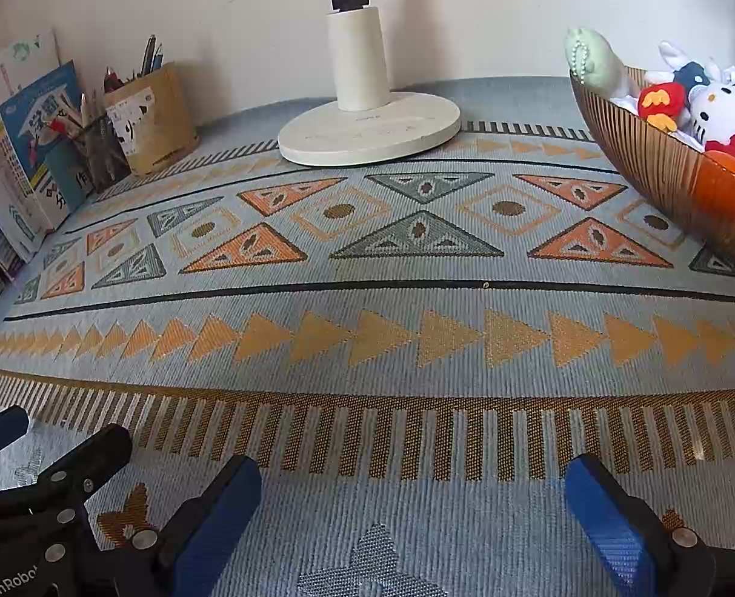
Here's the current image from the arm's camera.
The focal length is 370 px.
**Please report the distance between the lens and the surface at <181, 494>. I need it in centimeters. Leave out the unit.**
11.6

**Does the surface at <220, 331> or the surface at <190, 514> sit farther from the camera?**
surface at <220, 331>

**Measured from the camera, is the surface at <192, 517> farther than the surface at <530, 486>? (Y/N)**
N

